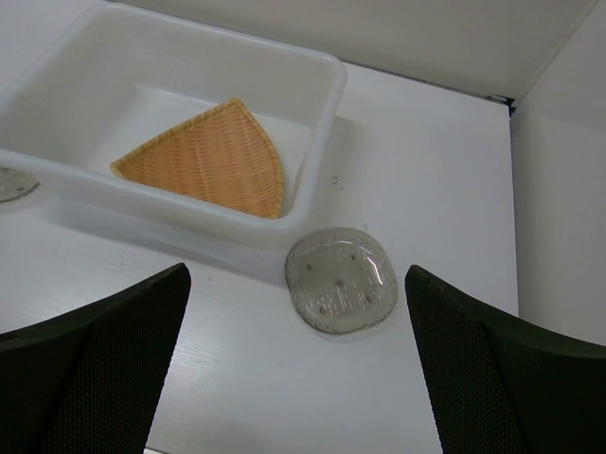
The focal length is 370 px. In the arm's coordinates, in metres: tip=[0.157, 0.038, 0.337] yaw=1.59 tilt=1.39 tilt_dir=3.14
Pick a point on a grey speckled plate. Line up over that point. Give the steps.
Grey speckled plate: pixel (342, 281)
Going straight down, the gripper lands at: (277, 379)
Offset right in the picture: about 0.080 m
Offset up in the picture: about 0.124 m
Picture right, in the arm's axes = (cos(yaw), sin(yaw)) = (cos(1.59), sin(1.59)) = (-0.019, 1.000)
Picture up, in the arm's axes = (-sin(yaw), cos(yaw)) = (-1.000, -0.019)
Move = offset right * picture right + offset up * picture up = 0.080 * (-0.019, 1.000) + 0.124 * (-1.000, -0.019) = (-0.126, 0.078) m
Target = tip + move = (0.157, 0.038) + (-0.126, 0.078) = (0.031, 0.116) m
Distance to move = sqrt((-0.126)^2 + 0.078^2) = 0.148 m
Lined up to begin with (within 0.02 m)? 0.148 >= 0.02, so no
